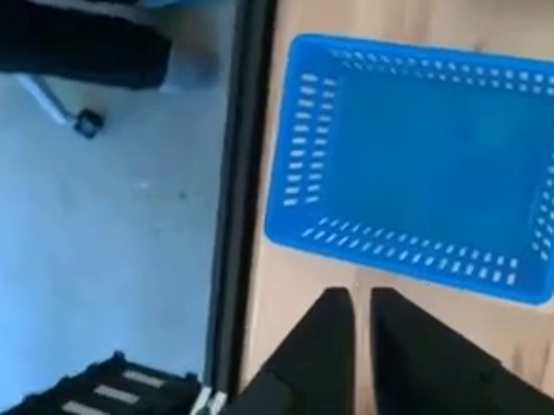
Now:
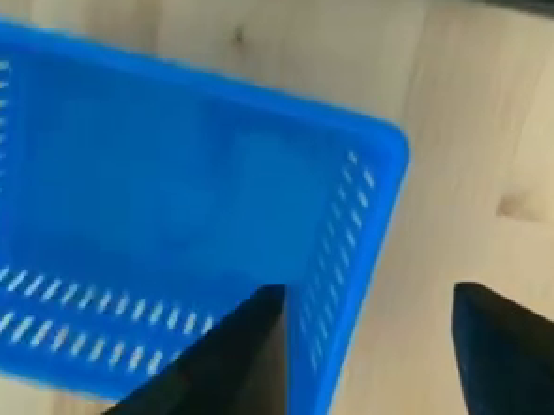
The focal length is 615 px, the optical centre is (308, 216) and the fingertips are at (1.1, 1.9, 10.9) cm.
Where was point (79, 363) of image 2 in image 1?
[380, 255]
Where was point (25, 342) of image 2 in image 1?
[346, 245]
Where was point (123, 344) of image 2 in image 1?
[407, 252]
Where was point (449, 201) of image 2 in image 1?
out of view
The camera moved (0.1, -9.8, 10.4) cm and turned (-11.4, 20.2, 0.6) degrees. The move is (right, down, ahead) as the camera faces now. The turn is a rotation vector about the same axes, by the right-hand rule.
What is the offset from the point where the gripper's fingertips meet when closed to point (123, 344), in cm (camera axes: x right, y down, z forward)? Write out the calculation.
Same point in image 1: (407, 252)
Lens distortion: small
With the camera's turn undone = (407, 252) rotated by (11.4, -20.2, -0.6) degrees = (187, 128)
Shift in y = 128 − 344 = -216 px
Pixels from centre = 128 − 216 = -88 px
Depth = (focal length × move down − pixels from centre × move ahead) ÷ shift = (615 × (-9.8) − (-88) × 10.4) ÷ (-216) = (-6027 − (-915.2)) ÷ (-216) = -5111.8 ÷ (-216) = 23.7 cm
Right of the camera = (x − centre x) × depth ÷ focal length = (123 − 308) × 23.7 ÷ 615 = -7.1 cm
Down from the camera = (y − centre y) × depth ÷ focal length = (344 − 216) × 23.7 ÷ 615 = 4.9 cm
From the fingertips = (right, down, depth) − fingertips = (-7.1, 4.9, 23.7) − (1.1, 1.9, 10.9) = (-8.2, 3.0, 12.8) cm
Is that point where the fingertips would close? no
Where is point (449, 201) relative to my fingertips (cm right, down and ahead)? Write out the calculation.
Same point in image 1: out of view, so can't triangulate
Estimated depth ≈ 24.4 cm
Right of the camera = (x − centre x) × depth ÷ focal length = (449 − 308) × 24.4 ÷ 615 = 5.6 cm
Down from the camera = (y − centre y) × depth ÷ focal length = (201 − 216) × 24.4 ÷ 615 = -0.6 cm
From the fingertips = (right, down, depth) − fingertips = (5.6, -0.6, 24.4) − (1.1, 1.9, 10.9) = (4.5, -2.5, 13.5) cm
Is that point where the fingertips would close? no
